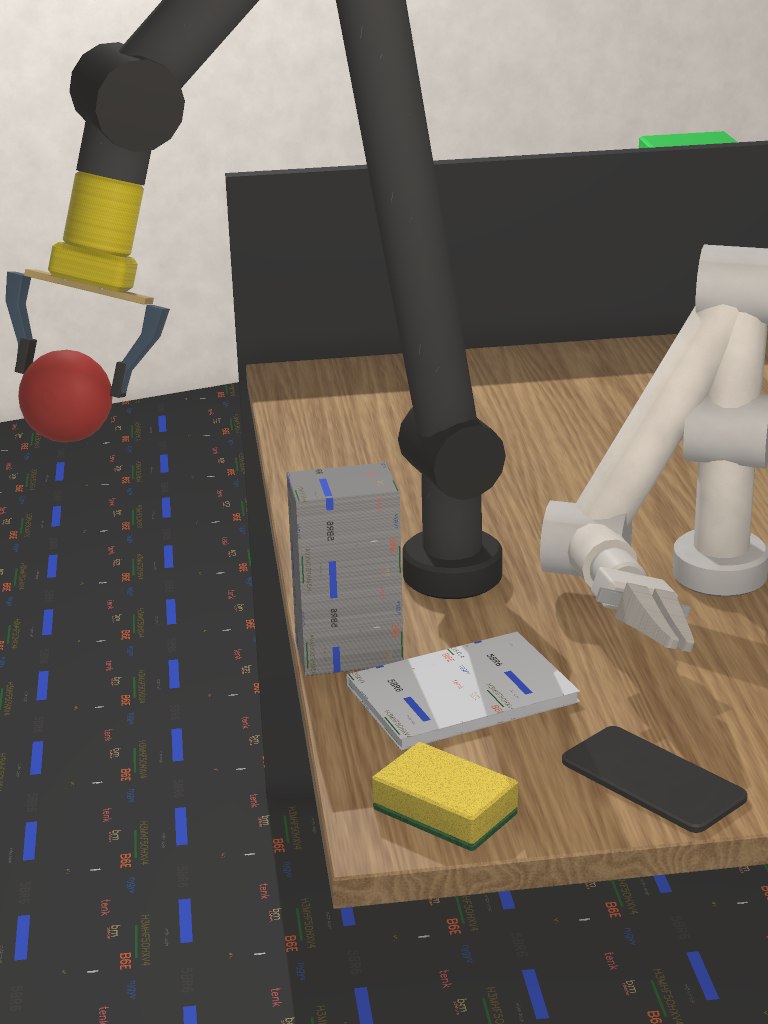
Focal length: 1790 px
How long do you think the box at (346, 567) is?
around 19 cm
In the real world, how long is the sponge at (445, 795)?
around 11 cm
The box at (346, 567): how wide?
around 10 cm
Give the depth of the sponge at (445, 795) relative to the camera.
around 142 cm
